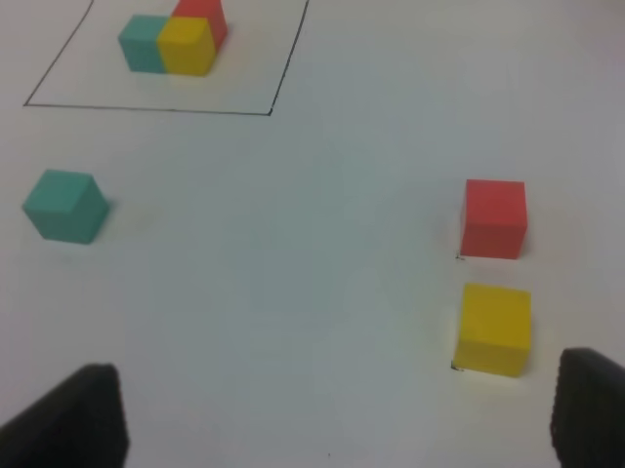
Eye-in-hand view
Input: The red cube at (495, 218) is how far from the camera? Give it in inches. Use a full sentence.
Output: The distance between the camera and the red cube at (495, 218) comes out to 16.0 in.
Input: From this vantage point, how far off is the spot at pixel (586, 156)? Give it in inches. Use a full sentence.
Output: Looking through the camera, the spot at pixel (586, 156) is about 19.3 in away.
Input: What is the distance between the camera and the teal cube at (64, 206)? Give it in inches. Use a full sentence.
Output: The teal cube at (64, 206) is at a depth of 17.5 in.
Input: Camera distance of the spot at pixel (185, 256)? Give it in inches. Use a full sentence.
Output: The distance between the camera and the spot at pixel (185, 256) comes out to 18.0 in.
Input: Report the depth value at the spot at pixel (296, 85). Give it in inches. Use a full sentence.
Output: The spot at pixel (296, 85) is at a depth of 22.8 in.
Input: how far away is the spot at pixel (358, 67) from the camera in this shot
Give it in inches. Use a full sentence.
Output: Looking through the camera, the spot at pixel (358, 67) is about 23.2 in away.
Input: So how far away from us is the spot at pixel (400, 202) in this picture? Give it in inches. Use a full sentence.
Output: The range from the camera to the spot at pixel (400, 202) is 18.7 in.
